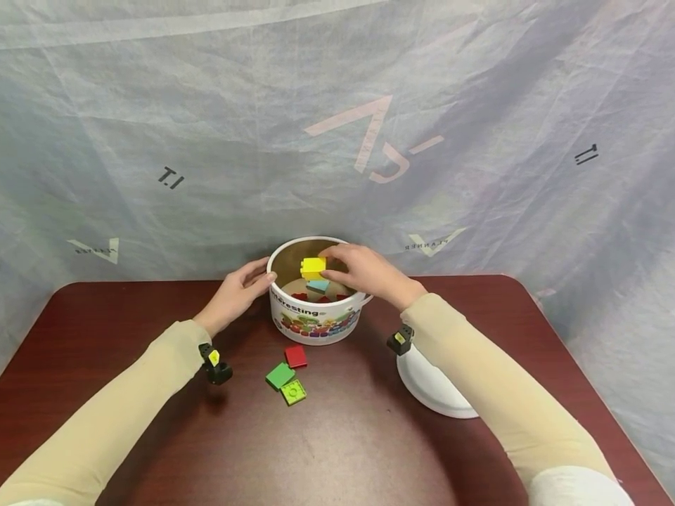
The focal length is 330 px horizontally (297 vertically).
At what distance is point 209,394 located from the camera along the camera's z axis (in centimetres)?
52.5

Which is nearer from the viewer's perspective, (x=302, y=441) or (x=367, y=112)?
(x=367, y=112)

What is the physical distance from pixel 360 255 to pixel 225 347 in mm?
313

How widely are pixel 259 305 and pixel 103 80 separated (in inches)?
18.28

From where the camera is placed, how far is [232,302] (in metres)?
0.482

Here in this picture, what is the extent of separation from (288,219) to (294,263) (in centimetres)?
13.4

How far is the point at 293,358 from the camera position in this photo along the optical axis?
577 millimetres

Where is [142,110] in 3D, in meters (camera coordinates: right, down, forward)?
(-0.223, -0.182, 0.363)

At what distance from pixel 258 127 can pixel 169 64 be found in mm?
115

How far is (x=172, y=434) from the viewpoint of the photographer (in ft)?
1.556

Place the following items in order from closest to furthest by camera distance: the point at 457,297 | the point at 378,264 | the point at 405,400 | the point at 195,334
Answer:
the point at 195,334 < the point at 378,264 < the point at 405,400 < the point at 457,297

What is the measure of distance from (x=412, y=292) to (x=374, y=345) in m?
0.212

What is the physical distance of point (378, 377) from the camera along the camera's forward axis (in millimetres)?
582

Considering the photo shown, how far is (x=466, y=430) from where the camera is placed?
0.533m

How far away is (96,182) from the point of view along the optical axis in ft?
1.437

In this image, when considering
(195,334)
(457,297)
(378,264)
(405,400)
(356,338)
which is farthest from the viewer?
(457,297)

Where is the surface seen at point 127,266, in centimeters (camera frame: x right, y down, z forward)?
(-41.9, 2.9, 63.3)

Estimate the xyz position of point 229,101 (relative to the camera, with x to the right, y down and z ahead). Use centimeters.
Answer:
(-12.3, -19.2, 37.0)

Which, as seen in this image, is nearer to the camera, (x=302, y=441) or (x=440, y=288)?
(x=302, y=441)

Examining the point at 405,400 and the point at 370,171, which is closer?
the point at 370,171

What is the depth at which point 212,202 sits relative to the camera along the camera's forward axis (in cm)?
49.4

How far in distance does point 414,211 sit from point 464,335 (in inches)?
11.75

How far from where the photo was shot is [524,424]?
0.339 metres
